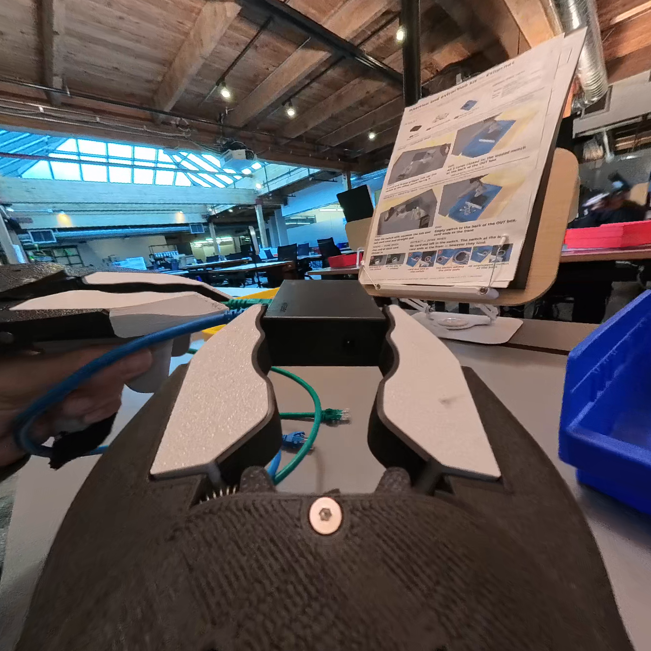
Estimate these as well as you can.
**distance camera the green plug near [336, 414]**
about 30.9 centimetres

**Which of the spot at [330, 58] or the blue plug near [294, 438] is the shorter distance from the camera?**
the blue plug near [294, 438]

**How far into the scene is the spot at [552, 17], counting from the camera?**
about 291.6 centimetres

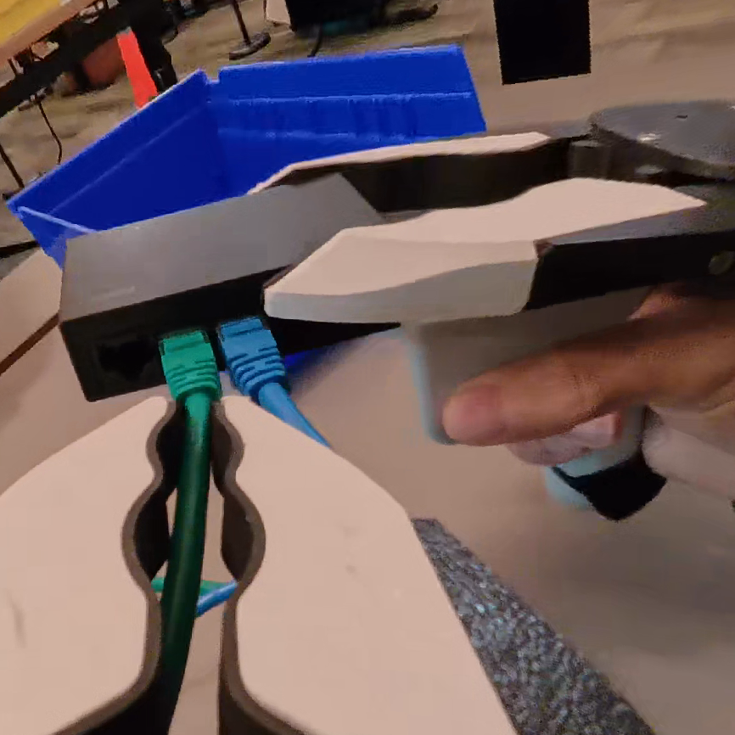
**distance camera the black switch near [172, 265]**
about 16.9 centimetres

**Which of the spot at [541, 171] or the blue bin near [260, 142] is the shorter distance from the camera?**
the spot at [541, 171]

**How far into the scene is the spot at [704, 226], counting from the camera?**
about 16.3 centimetres

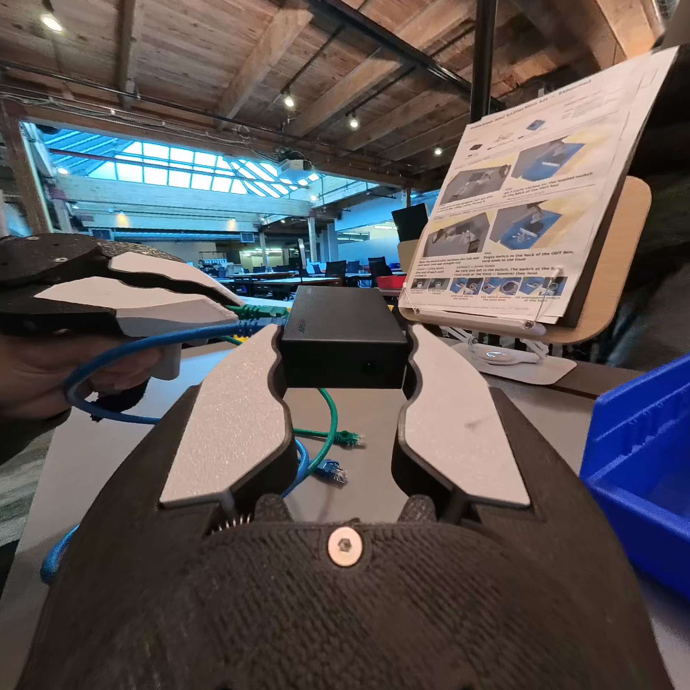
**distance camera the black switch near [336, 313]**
about 14.2 centimetres

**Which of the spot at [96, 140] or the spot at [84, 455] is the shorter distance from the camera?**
the spot at [84, 455]

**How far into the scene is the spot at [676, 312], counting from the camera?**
about 69.8 centimetres

